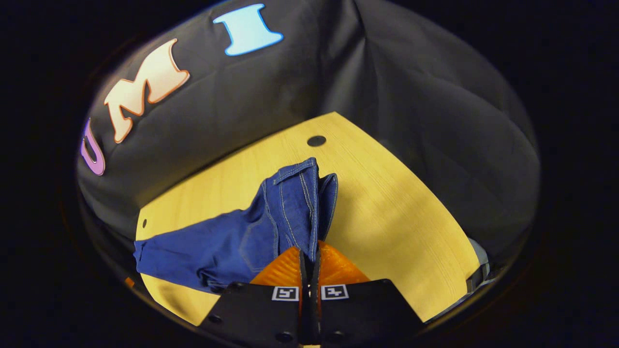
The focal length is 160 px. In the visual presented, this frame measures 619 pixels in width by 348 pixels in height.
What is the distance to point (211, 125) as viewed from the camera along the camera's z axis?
1.199 feet

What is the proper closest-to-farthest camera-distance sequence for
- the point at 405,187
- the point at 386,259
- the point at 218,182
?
the point at 386,259
the point at 405,187
the point at 218,182

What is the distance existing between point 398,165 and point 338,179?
12.3cm

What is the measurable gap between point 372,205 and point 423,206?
0.090 m

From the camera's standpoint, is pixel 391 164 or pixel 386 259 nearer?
pixel 386 259

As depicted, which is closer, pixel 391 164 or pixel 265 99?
pixel 391 164

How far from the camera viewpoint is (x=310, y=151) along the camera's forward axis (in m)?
0.343

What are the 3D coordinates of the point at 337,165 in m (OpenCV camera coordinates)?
(0.053, -0.028, 0.299)

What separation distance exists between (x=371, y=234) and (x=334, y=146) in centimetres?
22.6

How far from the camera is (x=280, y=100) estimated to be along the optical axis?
402 millimetres

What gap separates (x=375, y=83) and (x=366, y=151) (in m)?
0.403

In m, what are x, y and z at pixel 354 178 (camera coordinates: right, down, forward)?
(0.079, 0.001, 0.269)

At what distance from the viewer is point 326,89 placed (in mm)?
425

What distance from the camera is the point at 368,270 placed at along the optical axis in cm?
15.7

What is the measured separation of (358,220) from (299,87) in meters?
0.427

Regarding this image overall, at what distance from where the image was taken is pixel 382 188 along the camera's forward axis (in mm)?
241

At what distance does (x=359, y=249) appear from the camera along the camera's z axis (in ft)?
0.600

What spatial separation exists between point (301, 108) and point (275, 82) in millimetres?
131

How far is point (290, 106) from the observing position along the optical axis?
43.0cm

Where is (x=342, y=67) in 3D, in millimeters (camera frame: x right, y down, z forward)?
(104, -401, 369)

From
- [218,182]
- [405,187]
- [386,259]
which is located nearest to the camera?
[386,259]

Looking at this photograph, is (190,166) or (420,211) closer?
(420,211)

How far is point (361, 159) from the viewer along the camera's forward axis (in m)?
0.296
